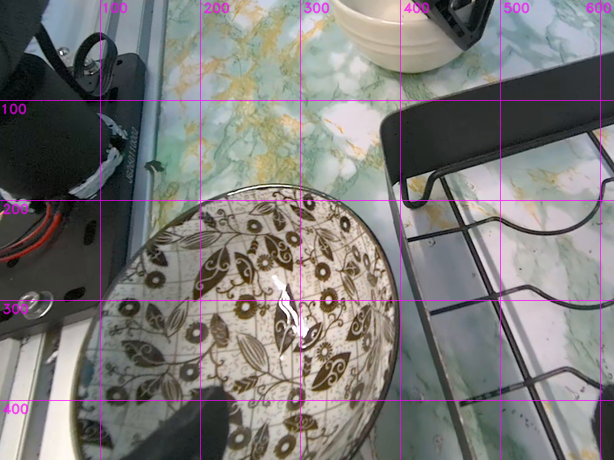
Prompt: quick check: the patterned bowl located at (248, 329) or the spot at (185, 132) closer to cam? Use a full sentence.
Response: Between the patterned bowl located at (248, 329) and the spot at (185, 132), the one that comes first in depth is the patterned bowl located at (248, 329).

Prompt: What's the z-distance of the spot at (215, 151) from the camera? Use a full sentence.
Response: The z-distance from the camera to the spot at (215, 151) is 0.281 metres.

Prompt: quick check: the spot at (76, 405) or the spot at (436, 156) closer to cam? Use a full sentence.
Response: Looking at the spot at (76, 405) and the spot at (436, 156), what sits nearer the lens is the spot at (76, 405).

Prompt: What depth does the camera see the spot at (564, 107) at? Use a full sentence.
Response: The camera is separated from the spot at (564, 107) by 0.167 metres.

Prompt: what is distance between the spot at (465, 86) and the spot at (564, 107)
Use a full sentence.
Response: Between the spot at (465, 86) and the spot at (564, 107), the distance is 0.092 metres.

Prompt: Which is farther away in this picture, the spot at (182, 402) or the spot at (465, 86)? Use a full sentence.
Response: Of the spot at (182, 402) and the spot at (465, 86), the one with the larger depth is the spot at (465, 86).

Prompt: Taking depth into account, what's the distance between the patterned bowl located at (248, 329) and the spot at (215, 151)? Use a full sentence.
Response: A string stretched from the patterned bowl located at (248, 329) to the spot at (215, 151) would measure 0.126 metres.

